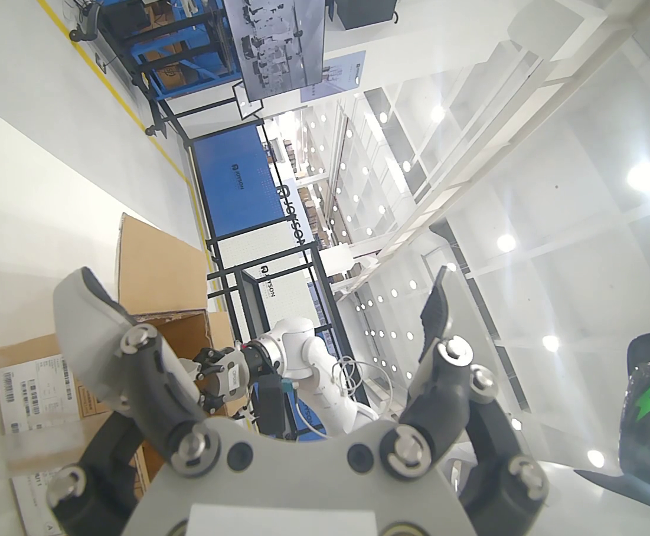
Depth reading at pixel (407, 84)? 14.2 ft
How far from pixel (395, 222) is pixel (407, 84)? 7.8 ft
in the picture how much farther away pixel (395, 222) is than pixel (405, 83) 4.4 ft
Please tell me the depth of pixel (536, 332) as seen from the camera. 13.9 ft
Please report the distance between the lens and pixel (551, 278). 13.0 ft
